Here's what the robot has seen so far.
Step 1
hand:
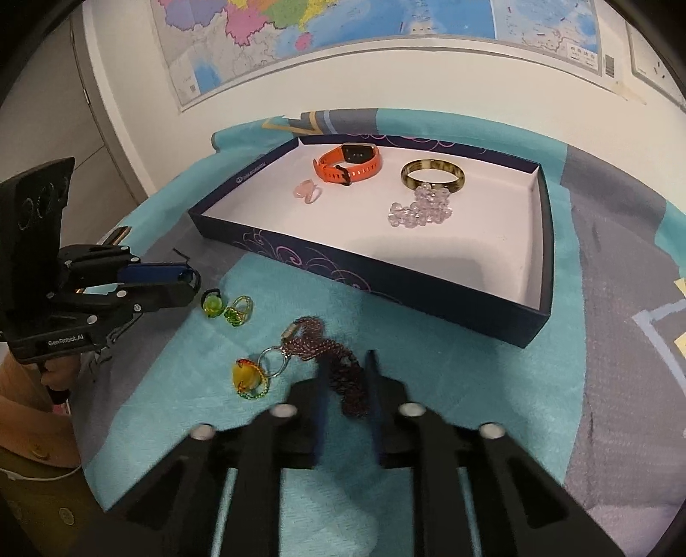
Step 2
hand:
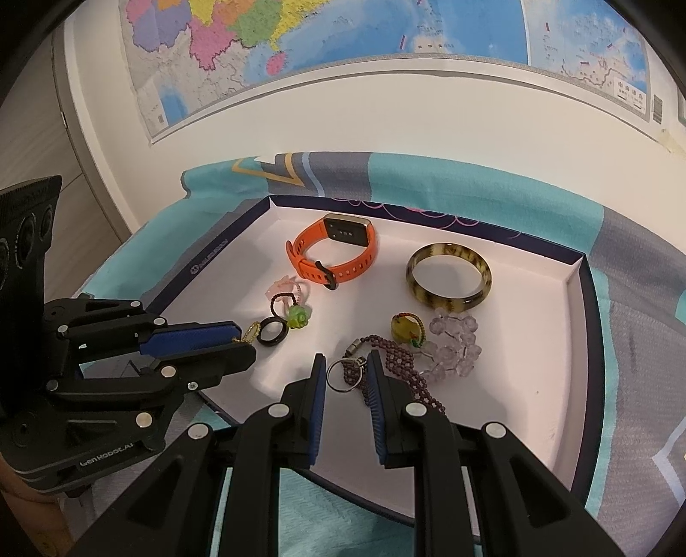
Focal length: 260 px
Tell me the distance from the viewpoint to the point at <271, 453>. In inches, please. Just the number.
2.4
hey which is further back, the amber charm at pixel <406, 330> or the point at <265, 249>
point at <265, 249>
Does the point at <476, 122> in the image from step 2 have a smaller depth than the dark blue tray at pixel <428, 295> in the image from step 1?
No.
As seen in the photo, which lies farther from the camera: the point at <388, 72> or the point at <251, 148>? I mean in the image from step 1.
point at <251, 148>
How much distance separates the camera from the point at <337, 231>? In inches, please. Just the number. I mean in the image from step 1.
7.8
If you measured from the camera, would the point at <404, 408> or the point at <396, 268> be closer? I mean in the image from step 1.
point at <404, 408>
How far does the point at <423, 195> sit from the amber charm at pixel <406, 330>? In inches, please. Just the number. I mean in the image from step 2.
6.6
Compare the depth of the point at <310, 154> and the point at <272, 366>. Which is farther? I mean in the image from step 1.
point at <310, 154>
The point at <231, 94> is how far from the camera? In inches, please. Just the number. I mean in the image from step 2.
11.0
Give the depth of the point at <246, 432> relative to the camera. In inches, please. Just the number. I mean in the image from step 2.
2.6
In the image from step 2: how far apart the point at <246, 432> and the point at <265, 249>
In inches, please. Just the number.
7.8
